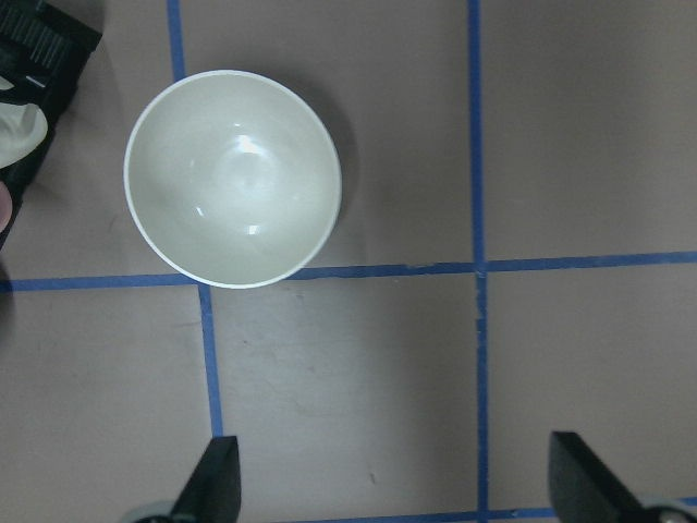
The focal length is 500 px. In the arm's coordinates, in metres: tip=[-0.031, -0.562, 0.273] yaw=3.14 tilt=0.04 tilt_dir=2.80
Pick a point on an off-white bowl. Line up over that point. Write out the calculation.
Off-white bowl: pixel (233, 171)
Going straight down, the gripper lands at: (356, 289)
Gap right in the picture: about -0.099 m
Gap up in the picture: about 0.103 m
Picture right, in the arm's axes = (cos(yaw), sin(yaw)) = (cos(3.14), sin(3.14)) = (-1.000, 0.002)
Picture up, in the arm's axes = (-sin(yaw), cos(yaw)) = (-0.002, -1.000)
Move = gap right * picture right + gap up * picture up = -0.099 * (-1.000, 0.002) + 0.103 * (-0.002, -1.000) = (0.099, -0.103) m
Goal = tip + move = (-0.031, -0.562) + (0.099, -0.103) = (0.068, -0.665) m
Length of the move = sqrt(0.099^2 + (-0.103)^2) = 0.143 m
Lined up before moving (within 0.02 m)? 0.143 >= 0.02, so no
